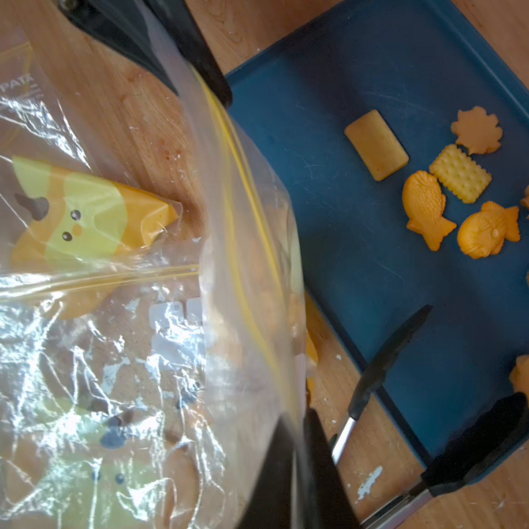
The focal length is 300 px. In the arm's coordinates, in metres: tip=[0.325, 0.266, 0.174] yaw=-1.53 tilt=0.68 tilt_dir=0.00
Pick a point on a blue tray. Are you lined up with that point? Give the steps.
Blue tray: at (397, 57)
Where the gripper would land, going straight down: (294, 366)
Error right in the image ≈ 0.099 m
Error up in the image ≈ 0.272 m
Image right, in the arm's axes = (cos(yaw), sin(yaw)) = (cos(-1.53), sin(-1.53)) = (0.041, -0.999)
Image up, in the arm's axes = (-sin(yaw), cos(yaw)) = (0.999, 0.041)
Move = error right × image right + error up × image up = 0.099 × (0.041, -0.999) + 0.272 × (0.999, 0.041) = (0.276, -0.088) m
Target = tip + move = (0.325, 0.266) + (0.276, -0.088) = (0.601, 0.178) m
Length of the move = √(0.276² + (-0.088)²) = 0.290 m
Lined up (within 0.02 m)? 0.290 ≥ 0.02, so no
